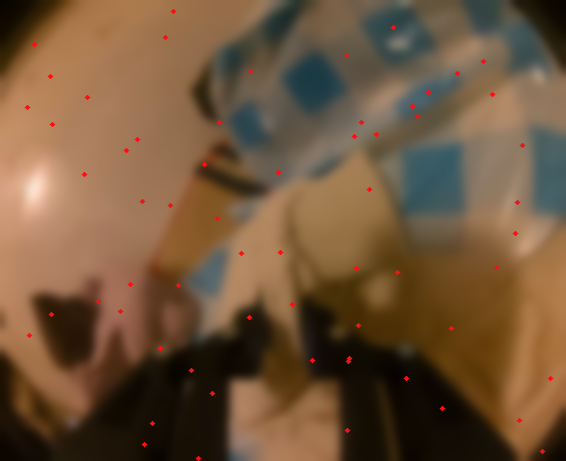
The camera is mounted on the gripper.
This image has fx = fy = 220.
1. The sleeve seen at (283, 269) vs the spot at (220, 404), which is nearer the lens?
the spot at (220, 404)
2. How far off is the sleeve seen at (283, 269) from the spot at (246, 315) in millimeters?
28 mm
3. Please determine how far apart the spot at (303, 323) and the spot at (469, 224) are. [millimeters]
98 mm
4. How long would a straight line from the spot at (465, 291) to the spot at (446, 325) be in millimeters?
21 mm
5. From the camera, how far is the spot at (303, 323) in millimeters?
90 mm
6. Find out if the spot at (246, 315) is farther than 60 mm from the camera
yes
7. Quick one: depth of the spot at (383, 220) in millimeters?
109 mm
